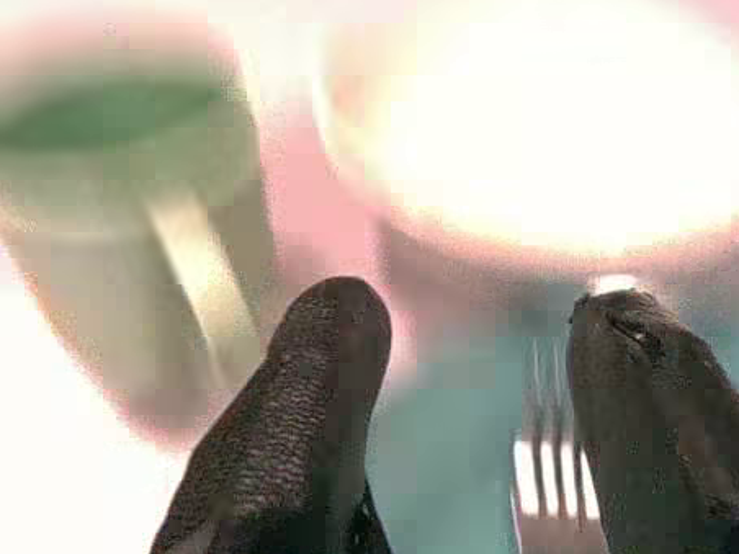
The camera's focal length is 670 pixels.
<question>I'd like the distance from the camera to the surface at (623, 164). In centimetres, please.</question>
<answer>26.8 cm</answer>
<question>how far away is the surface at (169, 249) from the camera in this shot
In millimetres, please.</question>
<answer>177 mm</answer>
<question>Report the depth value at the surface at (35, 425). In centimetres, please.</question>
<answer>21.8 cm</answer>
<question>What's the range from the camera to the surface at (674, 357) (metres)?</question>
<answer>0.072 m</answer>
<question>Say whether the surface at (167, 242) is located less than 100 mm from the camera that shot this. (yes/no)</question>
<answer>No</answer>
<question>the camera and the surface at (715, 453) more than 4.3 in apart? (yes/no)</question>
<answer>No</answer>
